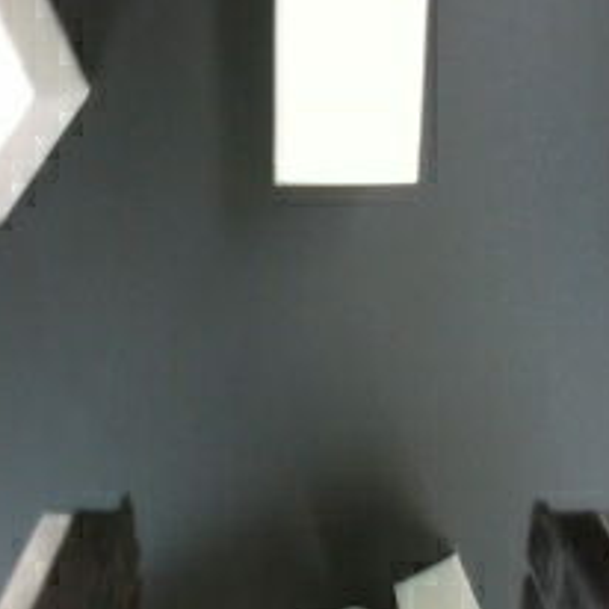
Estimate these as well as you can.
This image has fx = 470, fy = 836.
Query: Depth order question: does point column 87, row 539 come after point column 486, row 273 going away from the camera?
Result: no
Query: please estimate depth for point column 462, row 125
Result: In this image, the depth of point column 462, row 125 is roughly 130 mm.
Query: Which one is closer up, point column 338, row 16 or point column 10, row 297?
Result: Of point column 338, row 16 and point column 10, row 297, the lower depth value goes to point column 338, row 16.
